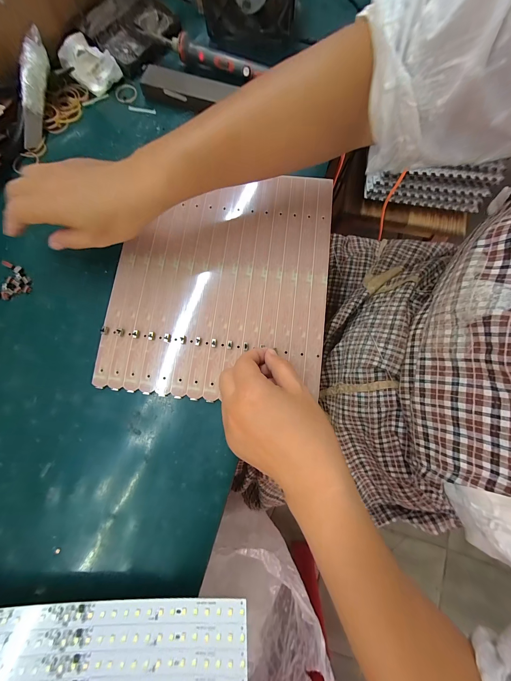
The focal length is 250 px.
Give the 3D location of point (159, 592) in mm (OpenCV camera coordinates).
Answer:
(-86, 226, 223)

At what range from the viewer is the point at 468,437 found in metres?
0.169

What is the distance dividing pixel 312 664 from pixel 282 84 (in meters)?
0.681

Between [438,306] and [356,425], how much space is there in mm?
161

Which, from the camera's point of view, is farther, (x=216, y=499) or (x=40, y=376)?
(x=40, y=376)

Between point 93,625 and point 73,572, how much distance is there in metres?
0.047

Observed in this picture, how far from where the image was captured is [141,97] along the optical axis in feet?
1.156

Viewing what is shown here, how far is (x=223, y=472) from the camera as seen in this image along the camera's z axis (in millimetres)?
252

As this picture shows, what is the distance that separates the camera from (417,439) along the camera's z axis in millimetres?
204

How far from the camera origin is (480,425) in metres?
0.162

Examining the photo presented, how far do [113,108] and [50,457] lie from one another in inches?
18.12

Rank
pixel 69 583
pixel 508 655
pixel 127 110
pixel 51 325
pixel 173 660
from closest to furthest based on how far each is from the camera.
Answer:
pixel 508 655 → pixel 173 660 → pixel 69 583 → pixel 51 325 → pixel 127 110

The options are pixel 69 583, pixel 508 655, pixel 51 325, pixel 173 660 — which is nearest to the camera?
pixel 508 655

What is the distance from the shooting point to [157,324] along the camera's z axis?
0.275m

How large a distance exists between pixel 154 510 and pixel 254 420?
0.160 meters

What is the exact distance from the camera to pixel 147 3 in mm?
365

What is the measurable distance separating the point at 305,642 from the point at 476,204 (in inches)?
33.15

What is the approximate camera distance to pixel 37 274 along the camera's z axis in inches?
11.66

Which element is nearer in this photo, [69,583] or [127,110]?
[69,583]

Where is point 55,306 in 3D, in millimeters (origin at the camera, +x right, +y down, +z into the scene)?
(-234, -40, 290)

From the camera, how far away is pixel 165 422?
0.851ft

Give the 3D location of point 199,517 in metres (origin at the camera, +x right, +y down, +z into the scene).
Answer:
(-0.054, 0.171, 0.240)

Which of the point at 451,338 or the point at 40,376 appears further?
the point at 40,376
